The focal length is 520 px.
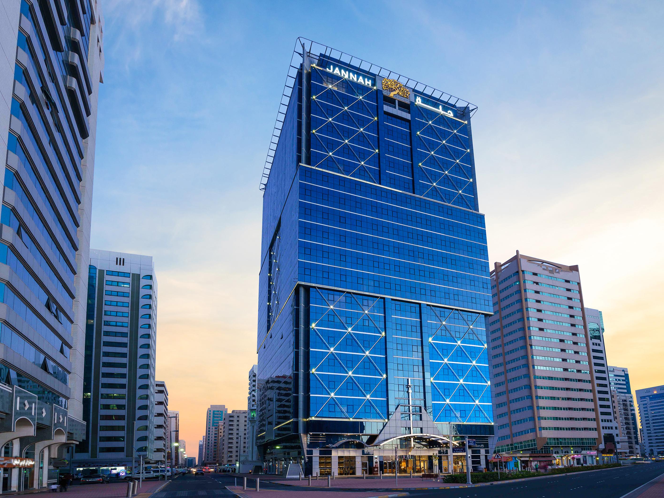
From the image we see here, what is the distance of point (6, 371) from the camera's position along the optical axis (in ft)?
154

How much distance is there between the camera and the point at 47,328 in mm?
61624

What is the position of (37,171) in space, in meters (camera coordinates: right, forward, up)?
(-31.45, 56.05, 8.33)

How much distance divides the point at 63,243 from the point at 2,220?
2263 cm

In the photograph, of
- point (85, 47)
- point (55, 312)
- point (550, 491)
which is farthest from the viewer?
point (85, 47)

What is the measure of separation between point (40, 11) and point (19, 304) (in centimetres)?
3092

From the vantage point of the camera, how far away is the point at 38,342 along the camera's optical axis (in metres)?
57.1

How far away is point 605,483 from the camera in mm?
57675

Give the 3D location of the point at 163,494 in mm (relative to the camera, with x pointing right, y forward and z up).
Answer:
(-15224, 47428, -22286)

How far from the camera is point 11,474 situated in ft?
175

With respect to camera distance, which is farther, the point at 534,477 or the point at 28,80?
the point at 534,477

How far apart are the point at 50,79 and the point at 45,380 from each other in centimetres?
3450

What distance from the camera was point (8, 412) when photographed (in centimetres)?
4352

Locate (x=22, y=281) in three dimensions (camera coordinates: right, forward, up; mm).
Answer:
(-30528, 51670, -3186)

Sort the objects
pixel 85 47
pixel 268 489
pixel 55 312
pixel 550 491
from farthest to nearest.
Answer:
pixel 85 47
pixel 55 312
pixel 268 489
pixel 550 491

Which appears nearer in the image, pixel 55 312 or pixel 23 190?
pixel 23 190

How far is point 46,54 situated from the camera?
58.8 meters

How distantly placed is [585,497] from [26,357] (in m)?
52.3

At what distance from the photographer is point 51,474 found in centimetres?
7246

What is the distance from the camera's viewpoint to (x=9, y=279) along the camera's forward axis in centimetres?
4735

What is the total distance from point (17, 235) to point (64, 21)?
1209 inches

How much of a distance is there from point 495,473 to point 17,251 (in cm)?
6129
